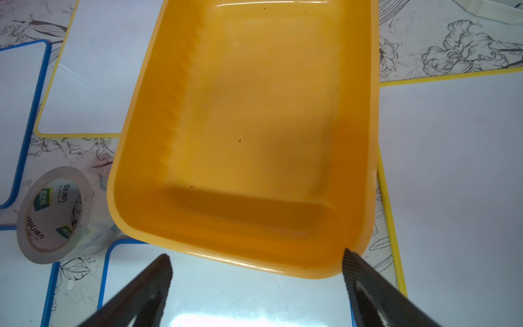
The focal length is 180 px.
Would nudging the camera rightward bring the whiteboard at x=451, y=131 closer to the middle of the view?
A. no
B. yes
B

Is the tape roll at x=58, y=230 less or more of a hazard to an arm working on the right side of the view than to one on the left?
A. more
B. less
B

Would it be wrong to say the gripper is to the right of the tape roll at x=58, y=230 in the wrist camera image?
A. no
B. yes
A

